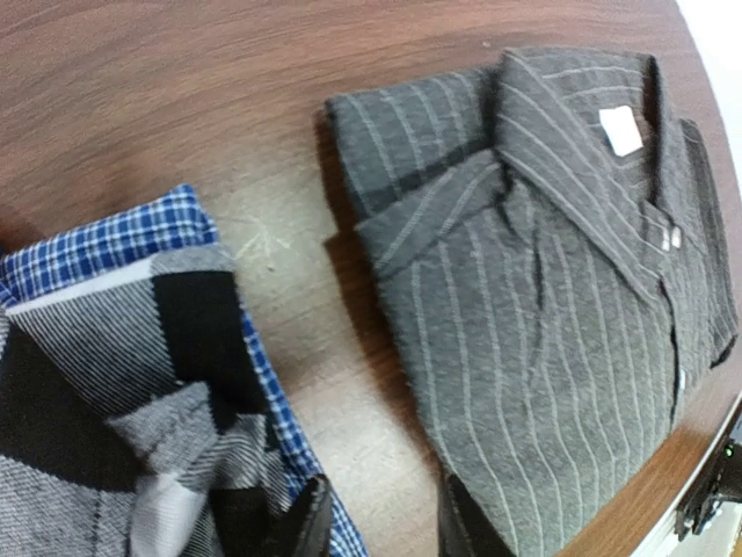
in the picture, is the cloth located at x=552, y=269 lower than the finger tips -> no
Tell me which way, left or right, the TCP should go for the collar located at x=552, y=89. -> right
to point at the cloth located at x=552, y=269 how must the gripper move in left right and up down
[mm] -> right by 61, then up by 39
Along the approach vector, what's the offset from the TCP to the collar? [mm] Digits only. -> 80
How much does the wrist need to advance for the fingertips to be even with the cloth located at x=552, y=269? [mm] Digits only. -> 62
